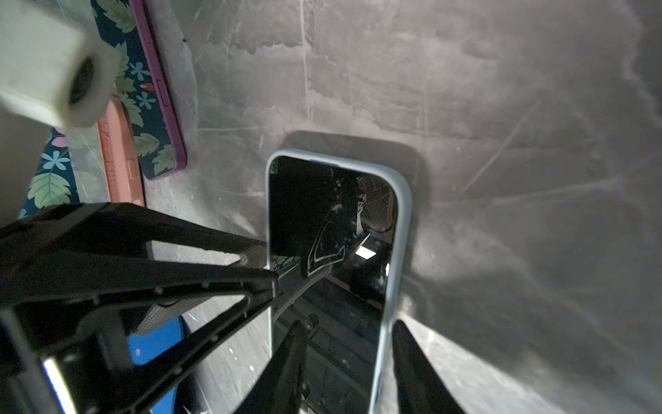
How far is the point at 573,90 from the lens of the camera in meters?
0.064

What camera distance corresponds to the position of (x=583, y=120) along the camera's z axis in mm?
64

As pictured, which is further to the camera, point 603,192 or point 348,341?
point 348,341

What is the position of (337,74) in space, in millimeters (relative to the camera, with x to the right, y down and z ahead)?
(-3, -51, 100)

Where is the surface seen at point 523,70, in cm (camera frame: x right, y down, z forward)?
(5.2, -3.6, 6.8)

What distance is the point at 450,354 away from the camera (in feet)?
0.321

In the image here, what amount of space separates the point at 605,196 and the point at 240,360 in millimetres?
246

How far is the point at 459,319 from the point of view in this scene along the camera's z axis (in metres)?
0.093

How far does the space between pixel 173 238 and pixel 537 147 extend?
6.33 inches

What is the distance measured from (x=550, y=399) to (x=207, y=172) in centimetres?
21.2

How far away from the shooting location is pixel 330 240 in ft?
0.367

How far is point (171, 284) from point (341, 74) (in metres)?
0.101

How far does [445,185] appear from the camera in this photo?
0.282 ft

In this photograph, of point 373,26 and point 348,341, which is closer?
point 373,26

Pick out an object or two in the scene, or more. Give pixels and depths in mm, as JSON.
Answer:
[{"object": "salmon case", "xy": [120, 161], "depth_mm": 223}, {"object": "purple-rimmed phone", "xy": [161, 89], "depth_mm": 169}, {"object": "pale blue-grey phone case", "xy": [402, 222], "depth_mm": 93}]

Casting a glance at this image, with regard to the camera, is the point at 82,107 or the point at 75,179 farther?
the point at 75,179

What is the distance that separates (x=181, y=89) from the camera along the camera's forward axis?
0.165 m

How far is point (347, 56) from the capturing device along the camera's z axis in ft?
0.315
